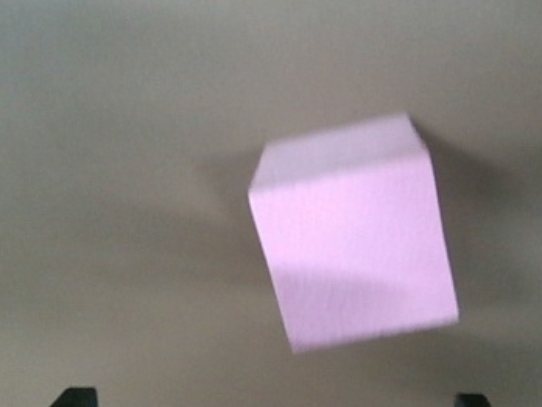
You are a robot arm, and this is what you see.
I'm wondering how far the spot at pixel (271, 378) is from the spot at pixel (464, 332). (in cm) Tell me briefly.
About 9.3 cm, straight-line.
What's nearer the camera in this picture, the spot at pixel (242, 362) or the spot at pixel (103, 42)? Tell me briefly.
The spot at pixel (103, 42), by the look of it.
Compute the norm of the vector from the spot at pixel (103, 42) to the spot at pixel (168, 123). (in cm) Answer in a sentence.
That's roughly 4.1 cm.
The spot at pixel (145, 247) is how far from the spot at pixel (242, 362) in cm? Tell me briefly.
approx 7.1 cm
